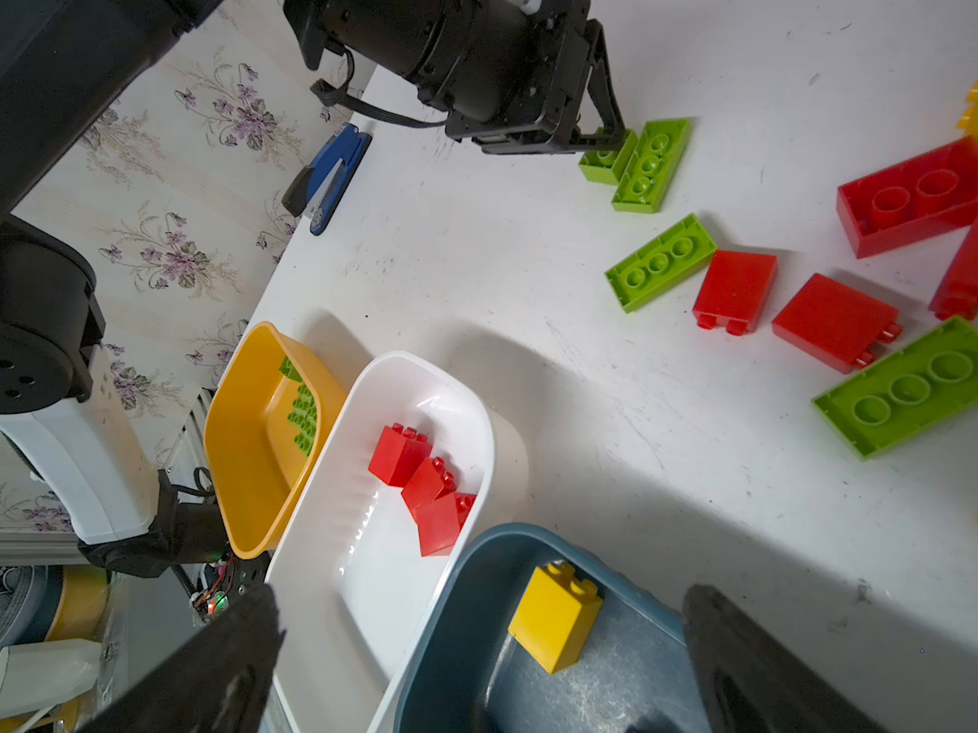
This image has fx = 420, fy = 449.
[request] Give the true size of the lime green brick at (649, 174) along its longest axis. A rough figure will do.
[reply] around 7 centimeters
